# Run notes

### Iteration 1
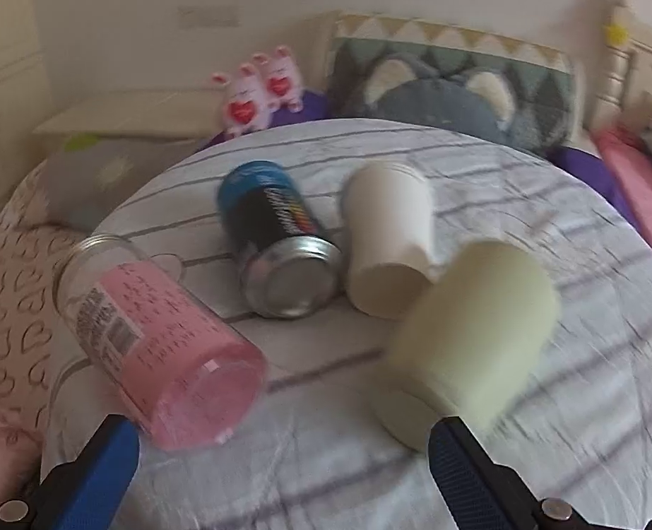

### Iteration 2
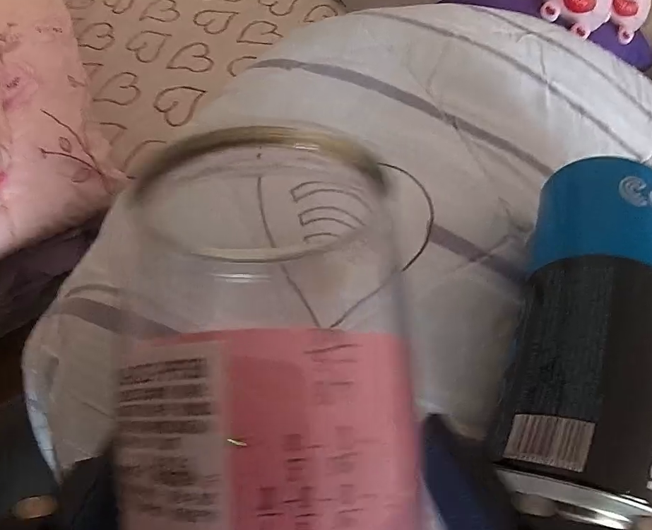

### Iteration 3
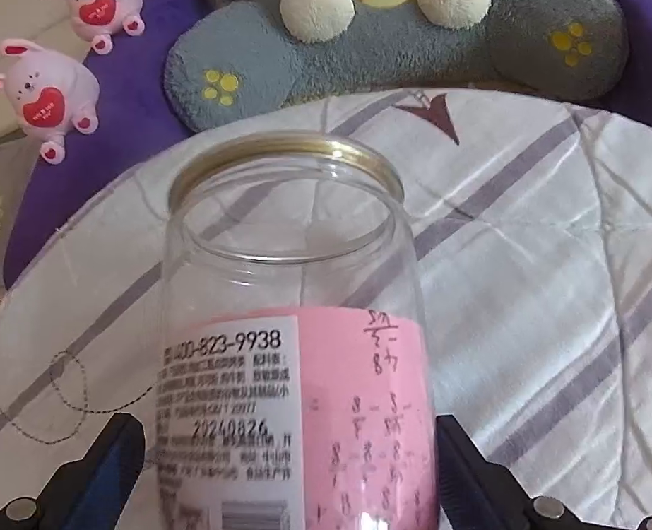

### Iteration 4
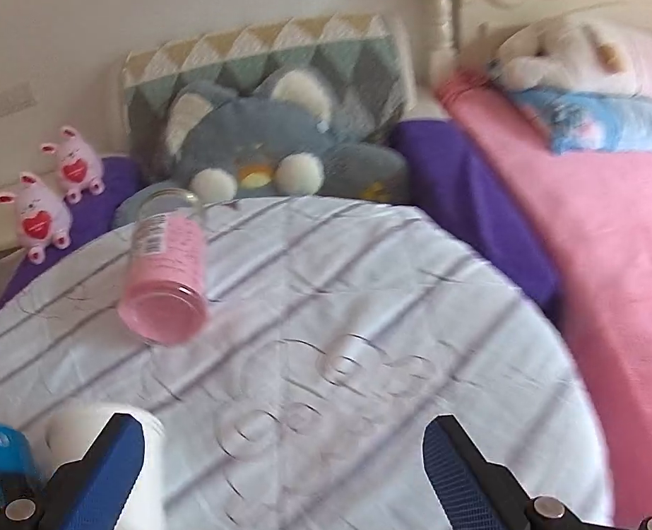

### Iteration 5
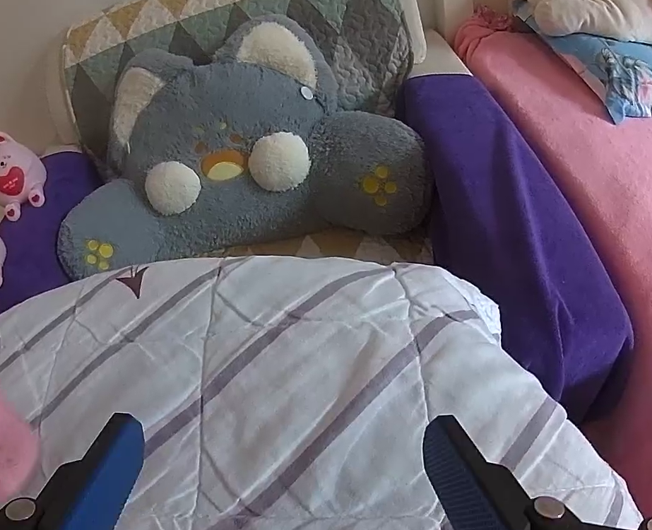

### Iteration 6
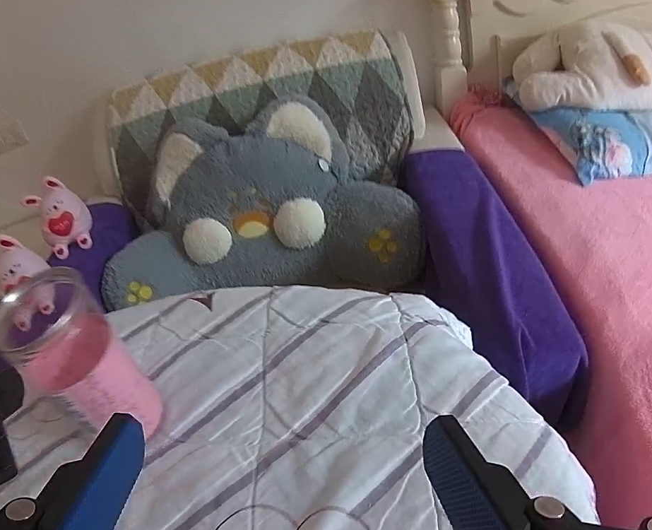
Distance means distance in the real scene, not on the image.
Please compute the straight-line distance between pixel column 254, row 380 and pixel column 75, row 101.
1082 mm.
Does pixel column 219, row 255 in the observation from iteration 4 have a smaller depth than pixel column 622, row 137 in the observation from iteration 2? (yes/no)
No.
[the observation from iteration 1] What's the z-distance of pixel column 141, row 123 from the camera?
1288 mm.
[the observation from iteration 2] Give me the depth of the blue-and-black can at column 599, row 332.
98 mm.
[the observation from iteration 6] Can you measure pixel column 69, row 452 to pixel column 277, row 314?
207 mm.
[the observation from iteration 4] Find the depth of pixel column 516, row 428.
239 mm.
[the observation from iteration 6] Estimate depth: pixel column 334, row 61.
866 mm.
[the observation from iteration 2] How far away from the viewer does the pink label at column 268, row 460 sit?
64 mm.
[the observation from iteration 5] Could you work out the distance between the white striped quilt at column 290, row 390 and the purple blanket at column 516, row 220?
341 mm.
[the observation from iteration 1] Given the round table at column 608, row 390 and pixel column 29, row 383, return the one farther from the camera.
Pixel column 29, row 383.
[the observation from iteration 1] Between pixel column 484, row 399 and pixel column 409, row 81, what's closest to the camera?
Pixel column 484, row 399.
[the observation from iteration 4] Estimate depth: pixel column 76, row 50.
1001 mm.
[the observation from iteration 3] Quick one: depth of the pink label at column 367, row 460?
75 mm.
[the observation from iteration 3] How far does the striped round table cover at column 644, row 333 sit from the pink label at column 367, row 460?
105 mm.
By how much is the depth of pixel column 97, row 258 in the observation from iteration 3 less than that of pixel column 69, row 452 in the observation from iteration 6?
95 mm.
